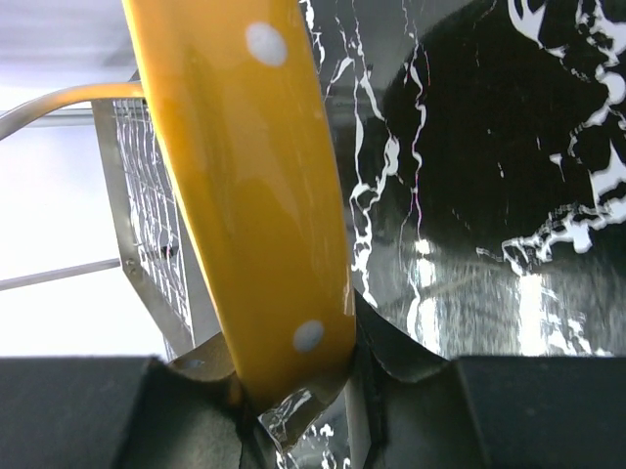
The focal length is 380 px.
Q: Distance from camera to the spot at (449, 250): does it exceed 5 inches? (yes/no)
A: yes
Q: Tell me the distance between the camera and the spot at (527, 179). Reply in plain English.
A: Maybe 6.1 inches.
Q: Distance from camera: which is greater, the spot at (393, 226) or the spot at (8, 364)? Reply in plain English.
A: Probably the spot at (393, 226).
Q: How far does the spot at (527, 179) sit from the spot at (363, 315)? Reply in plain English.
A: It's about 4.0 inches.
